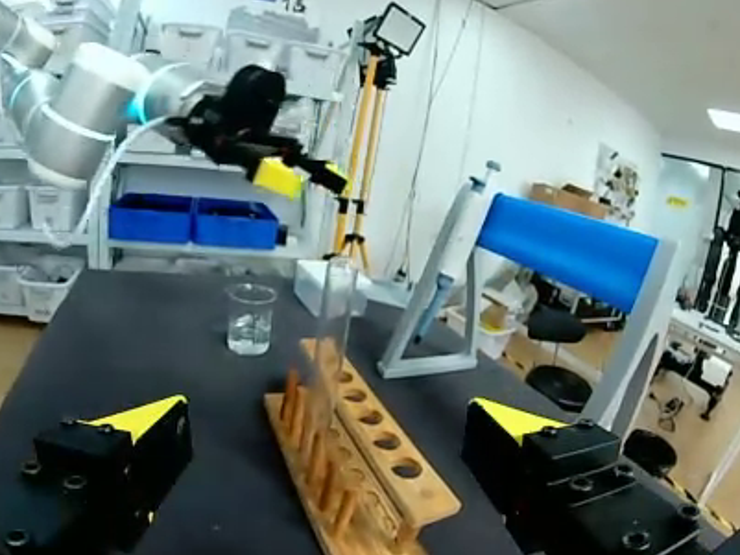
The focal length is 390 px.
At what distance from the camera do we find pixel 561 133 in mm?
3366

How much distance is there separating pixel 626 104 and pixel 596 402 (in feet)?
17.042

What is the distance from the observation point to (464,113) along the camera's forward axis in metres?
2.820

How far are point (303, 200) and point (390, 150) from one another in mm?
729

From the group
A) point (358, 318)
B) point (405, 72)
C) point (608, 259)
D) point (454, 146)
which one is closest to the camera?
point (608, 259)

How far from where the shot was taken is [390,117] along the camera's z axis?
254.9cm

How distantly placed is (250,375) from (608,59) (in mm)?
4119

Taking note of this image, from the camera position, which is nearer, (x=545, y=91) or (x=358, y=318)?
(x=358, y=318)

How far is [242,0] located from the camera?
1.873 metres

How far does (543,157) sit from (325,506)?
147.32 inches

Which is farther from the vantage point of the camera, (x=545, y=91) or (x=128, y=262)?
(x=545, y=91)

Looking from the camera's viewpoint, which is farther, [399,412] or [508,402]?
[508,402]

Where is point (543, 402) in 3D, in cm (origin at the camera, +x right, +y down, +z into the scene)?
(25.6, 18.2, 50.9)

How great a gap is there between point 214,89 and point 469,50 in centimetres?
293.7

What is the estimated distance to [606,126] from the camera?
12.027 feet

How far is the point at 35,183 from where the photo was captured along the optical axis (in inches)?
63.99

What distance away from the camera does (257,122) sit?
15.33 inches

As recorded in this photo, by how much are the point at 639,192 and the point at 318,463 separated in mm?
5753

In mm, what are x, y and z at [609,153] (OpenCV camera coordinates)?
(2843, -1399, 3766)

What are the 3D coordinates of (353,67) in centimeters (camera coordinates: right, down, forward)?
(-6.6, -108.7, 180.9)

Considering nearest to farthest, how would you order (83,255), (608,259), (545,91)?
(608,259)
(83,255)
(545,91)

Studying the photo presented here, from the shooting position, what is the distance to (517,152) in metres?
3.178

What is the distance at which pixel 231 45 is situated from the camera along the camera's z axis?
1549 mm
